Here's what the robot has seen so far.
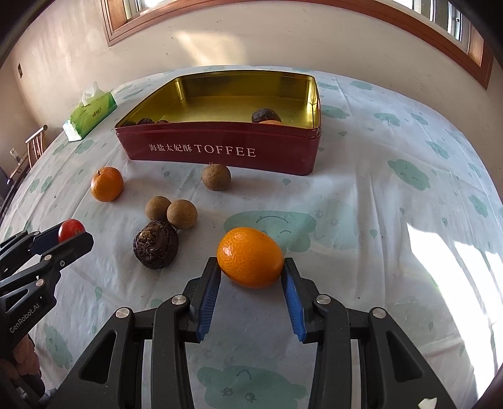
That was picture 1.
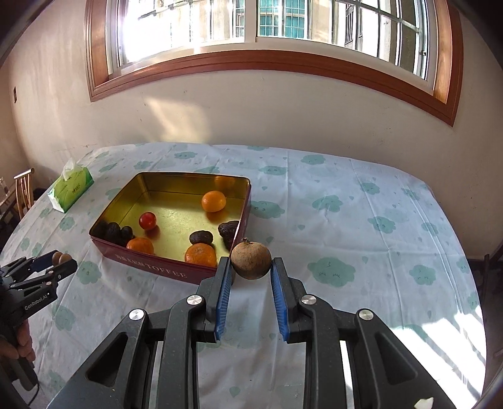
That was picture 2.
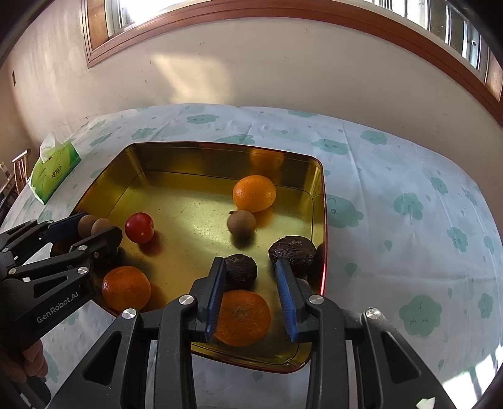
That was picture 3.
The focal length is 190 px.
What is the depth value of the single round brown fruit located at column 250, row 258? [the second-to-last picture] The camera sees the single round brown fruit located at column 250, row 258 at a depth of 11.0 cm.
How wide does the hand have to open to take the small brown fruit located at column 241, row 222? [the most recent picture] To grasp the small brown fruit located at column 241, row 222, the gripper must open about 2.5 cm.
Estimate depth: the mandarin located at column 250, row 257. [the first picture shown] Looking through the camera, the mandarin located at column 250, row 257 is about 10.1 cm away.
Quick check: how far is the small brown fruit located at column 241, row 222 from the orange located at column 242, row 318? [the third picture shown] The distance of the small brown fruit located at column 241, row 222 from the orange located at column 242, row 318 is about 8.1 cm.
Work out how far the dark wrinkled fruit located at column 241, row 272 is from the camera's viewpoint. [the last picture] Seen from the camera, the dark wrinkled fruit located at column 241, row 272 lies at a depth of 13.0 cm.
